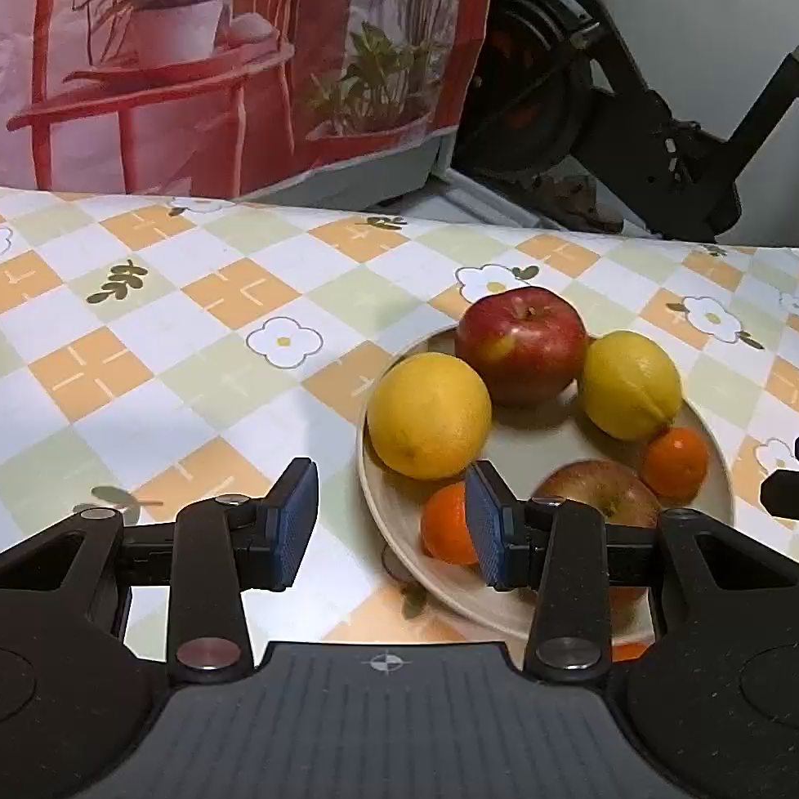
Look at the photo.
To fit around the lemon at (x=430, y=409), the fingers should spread 54 mm.
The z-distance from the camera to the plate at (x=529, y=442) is 313 mm.
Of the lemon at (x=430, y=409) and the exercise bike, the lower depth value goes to the lemon.
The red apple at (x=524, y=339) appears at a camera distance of 295 mm.
